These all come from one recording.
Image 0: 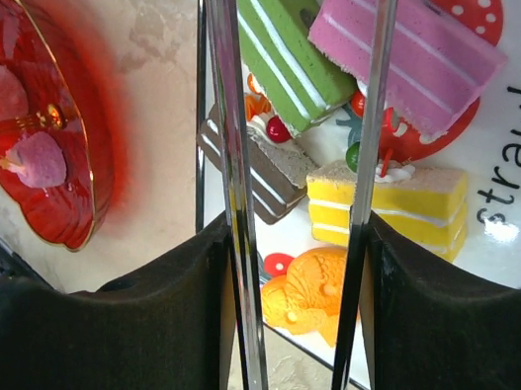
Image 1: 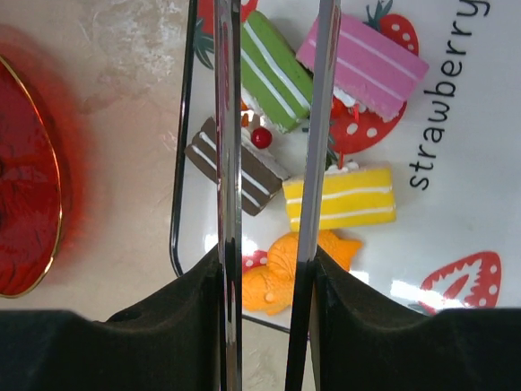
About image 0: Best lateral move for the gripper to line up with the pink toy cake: left.
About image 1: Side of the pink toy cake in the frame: right.
